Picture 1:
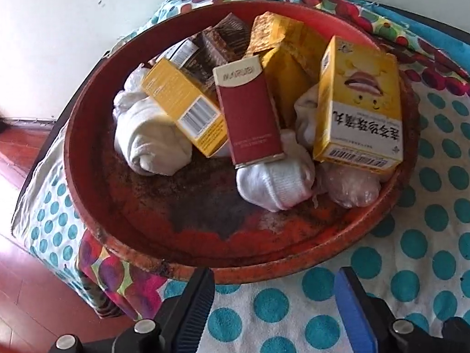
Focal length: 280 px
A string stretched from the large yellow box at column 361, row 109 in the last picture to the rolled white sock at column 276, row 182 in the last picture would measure 7.1 cm.
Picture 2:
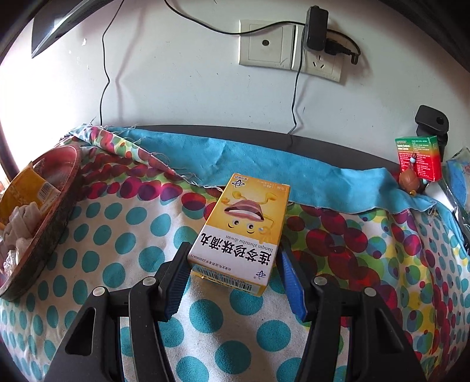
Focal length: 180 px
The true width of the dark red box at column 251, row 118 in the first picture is 2.9 cm.
